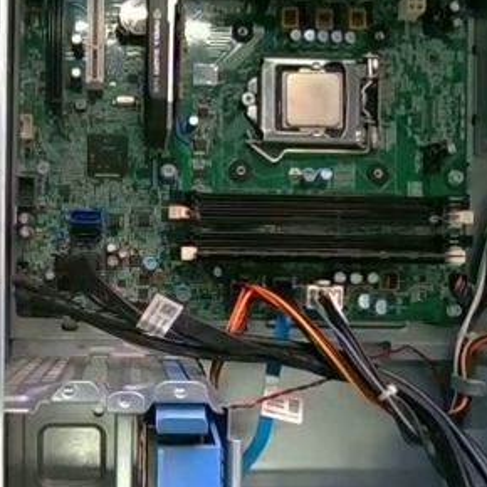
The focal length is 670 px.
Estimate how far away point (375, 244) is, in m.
0.351
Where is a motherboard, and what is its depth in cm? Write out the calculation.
Location: (244, 111)
Opposite edges: (19, 93), (468, 101)
Size in the image = √((468 - 19)² + (101 - 93)²) = 449 px
Real size ≈ 24.2 cm
Depth = focal length × real size / size in the image = 670 × 24.2 / 449 = 36.1 cm
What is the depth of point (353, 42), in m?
0.354
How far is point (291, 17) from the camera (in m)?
0.350
